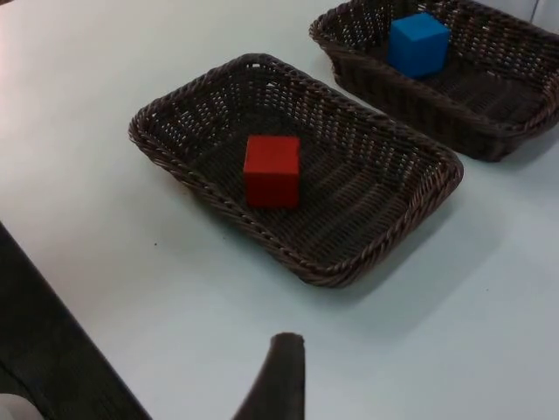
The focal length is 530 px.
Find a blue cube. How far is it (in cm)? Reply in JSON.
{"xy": [420, 38], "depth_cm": 60.0}
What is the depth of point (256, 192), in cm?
49.8
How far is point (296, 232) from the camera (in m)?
0.493
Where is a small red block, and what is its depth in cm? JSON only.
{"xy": [272, 155], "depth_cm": 49.1}
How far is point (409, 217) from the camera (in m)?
0.437
